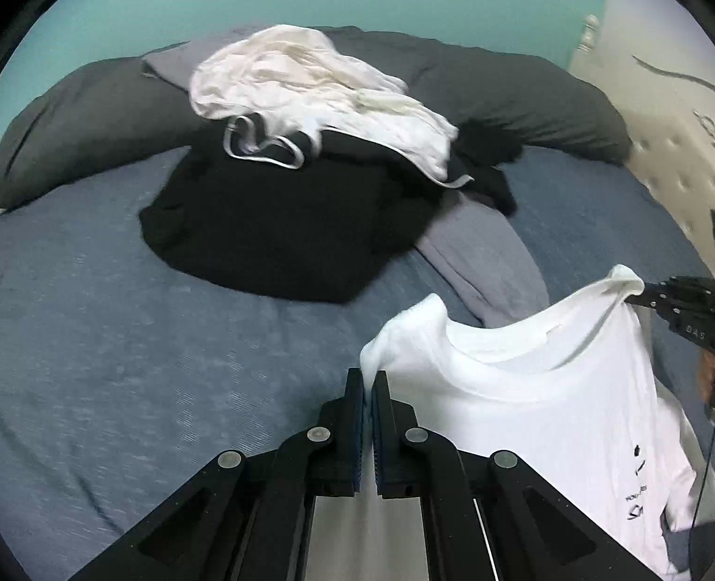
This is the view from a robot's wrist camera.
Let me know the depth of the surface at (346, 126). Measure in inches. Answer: approx. 8.9 inches
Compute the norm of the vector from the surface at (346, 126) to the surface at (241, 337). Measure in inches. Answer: approx. 7.6 inches
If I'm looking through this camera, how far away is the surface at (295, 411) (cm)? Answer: approx. 16.5 centimeters
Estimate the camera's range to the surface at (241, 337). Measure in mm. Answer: approx. 190 millimeters
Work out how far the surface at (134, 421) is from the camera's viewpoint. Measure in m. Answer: approx. 0.138 meters
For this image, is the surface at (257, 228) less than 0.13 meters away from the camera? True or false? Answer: false
